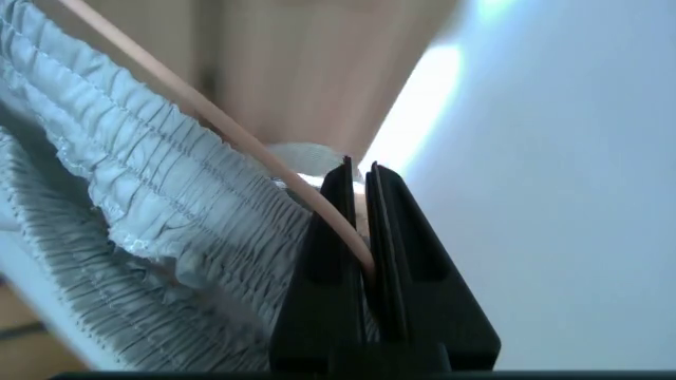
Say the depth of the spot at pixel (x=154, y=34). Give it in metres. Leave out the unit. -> 0.732
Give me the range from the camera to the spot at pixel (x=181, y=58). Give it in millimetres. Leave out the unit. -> 805
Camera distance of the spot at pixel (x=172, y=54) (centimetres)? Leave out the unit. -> 78.7
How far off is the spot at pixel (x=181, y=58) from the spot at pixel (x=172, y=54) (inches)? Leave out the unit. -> 0.9
